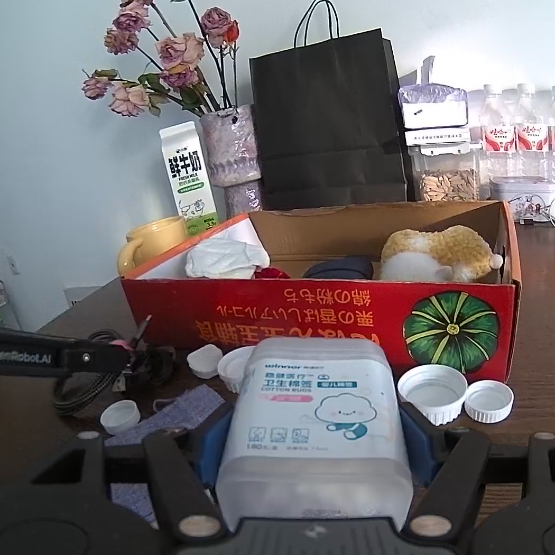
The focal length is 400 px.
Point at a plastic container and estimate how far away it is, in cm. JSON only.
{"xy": [314, 445], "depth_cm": 10.4}
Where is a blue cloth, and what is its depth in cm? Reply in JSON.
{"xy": [200, 403], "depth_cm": 25.5}
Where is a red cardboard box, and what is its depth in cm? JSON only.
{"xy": [194, 312], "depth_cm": 30.8}
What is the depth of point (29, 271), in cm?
130.8
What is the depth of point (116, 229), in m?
1.024
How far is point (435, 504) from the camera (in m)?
0.063
